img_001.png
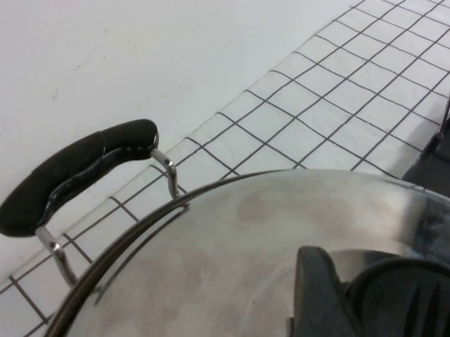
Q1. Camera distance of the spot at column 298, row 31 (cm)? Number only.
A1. 52.3

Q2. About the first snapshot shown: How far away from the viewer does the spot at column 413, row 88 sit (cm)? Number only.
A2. 50.4

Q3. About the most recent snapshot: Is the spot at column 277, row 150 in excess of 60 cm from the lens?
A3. No

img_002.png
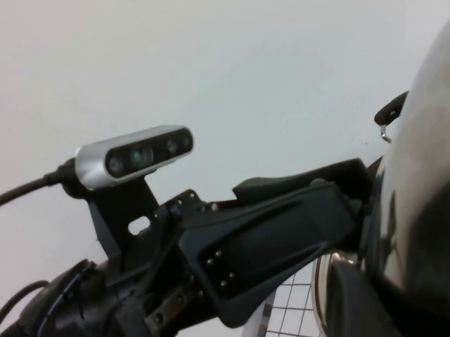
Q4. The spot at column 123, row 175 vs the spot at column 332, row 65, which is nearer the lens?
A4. spot at column 123, row 175

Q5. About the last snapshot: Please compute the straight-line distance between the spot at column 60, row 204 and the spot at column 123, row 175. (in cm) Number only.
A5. 50.6

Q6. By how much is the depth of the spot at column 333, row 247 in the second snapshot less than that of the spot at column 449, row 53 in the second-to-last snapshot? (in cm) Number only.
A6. 36.8

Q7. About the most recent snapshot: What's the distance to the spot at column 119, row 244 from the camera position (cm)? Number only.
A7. 22.7

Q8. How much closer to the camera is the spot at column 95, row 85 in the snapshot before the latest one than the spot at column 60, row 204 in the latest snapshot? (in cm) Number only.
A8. 37.6

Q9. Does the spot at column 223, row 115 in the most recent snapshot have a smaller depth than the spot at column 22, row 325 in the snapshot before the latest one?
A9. No

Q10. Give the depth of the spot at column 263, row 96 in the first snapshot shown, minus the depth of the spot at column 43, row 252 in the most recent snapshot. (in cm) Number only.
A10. -23.3

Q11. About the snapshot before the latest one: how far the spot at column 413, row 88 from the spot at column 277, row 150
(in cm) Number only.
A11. 19.8

